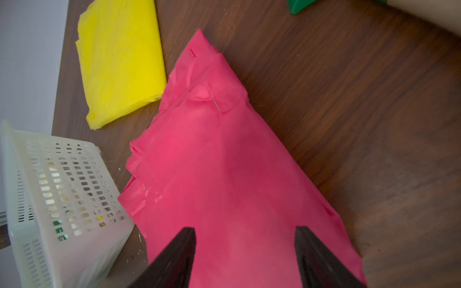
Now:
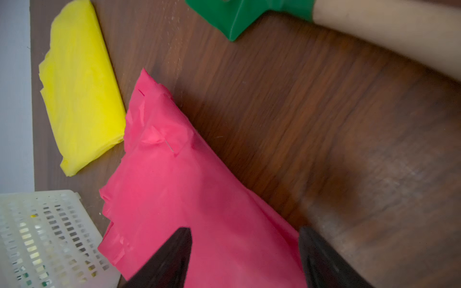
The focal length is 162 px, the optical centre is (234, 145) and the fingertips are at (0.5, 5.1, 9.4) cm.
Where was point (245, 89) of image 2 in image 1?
[298, 62]
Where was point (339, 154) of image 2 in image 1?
[382, 132]
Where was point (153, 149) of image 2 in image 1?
[199, 106]
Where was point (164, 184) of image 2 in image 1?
[205, 140]
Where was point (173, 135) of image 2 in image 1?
[223, 94]
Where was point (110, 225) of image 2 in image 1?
[132, 180]
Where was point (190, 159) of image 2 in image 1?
[241, 117]
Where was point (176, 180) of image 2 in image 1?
[219, 136]
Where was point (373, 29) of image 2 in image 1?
[447, 14]
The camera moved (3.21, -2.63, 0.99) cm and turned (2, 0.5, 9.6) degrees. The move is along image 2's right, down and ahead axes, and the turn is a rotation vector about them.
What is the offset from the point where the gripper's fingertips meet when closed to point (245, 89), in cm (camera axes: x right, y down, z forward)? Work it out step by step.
Same point in image 1: (298, 62)
Lens distortion: small
Without the rotation = (298, 62) rotated by (-2, -0.5, -9.6) degrees = (281, 60)
Shift in x = 281 - 245 = 36 px
Pixels from centre = 281 - 234 = 47 px
Depth = (focal length * move right - pixels from centre * move ahead) / shift = (162 * 3.21 - 47 * 0.99) / 36 = (520.02 - 46.53) / 36 = 473.49 / 36 = 13.2 cm
Right of the camera ≈ 0.9 cm
Down from the camera ≈ -4.2 cm
Offset = (right, down, depth) - fingertips = (0.9, -4.2, 13.2) - (0.5, 5.1, 9.4) = (0.4, -9.3, 3.8) cm
Would closing now pinch that exact spot? no
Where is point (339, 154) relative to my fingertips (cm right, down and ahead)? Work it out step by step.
Same point in image 1: (382, 132)
Lens distortion: small
Without the rotation = (382, 132) rotated by (-2, -0.5, -9.6) degrees = (375, 114)
Shift in y = 114 - 154 = -40 px
Pixels from centre = 114 - 145 = -31 px
Depth = (focal length * move down - pixels from centre * move ahead) / shift = (162 * (-2.63) - (-31) * 0.99) / (-40) = (-426.06 - (-30.69)) / (-40) = -395.37 / (-40) = 9.9 cm
Right of the camera = (x - centre x) * depth / focal length = (339 - 234) * 9.9 / 162 = 6.4 cm
Down from the camera = (y - centre y) * depth / focal length = (154 - 145) * 9.9 / 162 = 0.6 cm
Offset = (right, down, depth) - fingertips = (6.4, 0.6, 9.9) - (0.5, 5.1, 9.4) = (5.9, -4.5, 0.5) cm
Would closing now pinch that exact spot? no
